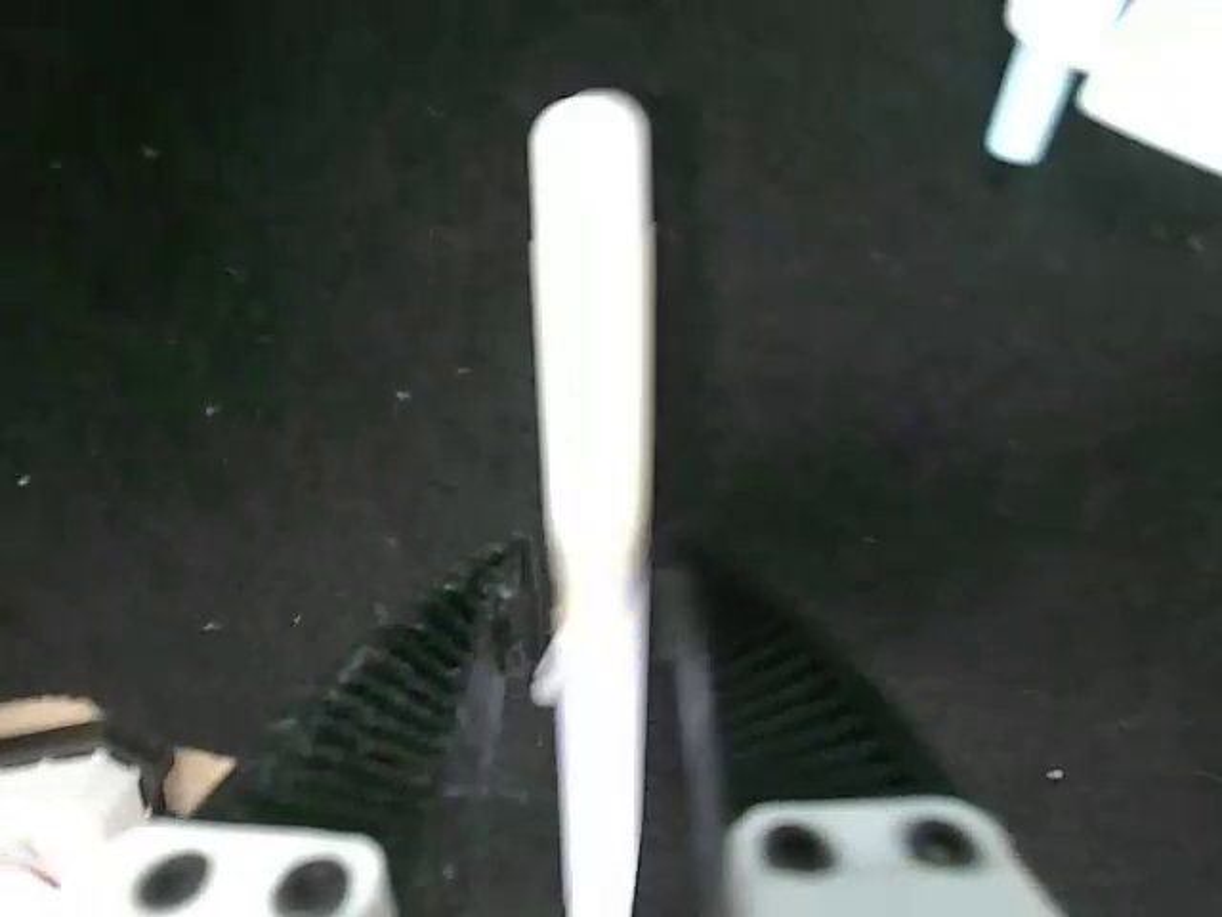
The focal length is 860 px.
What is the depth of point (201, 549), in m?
0.152
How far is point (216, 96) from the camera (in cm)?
11.2
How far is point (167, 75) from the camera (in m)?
0.111
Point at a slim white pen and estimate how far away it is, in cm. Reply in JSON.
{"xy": [592, 220], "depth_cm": 11.0}
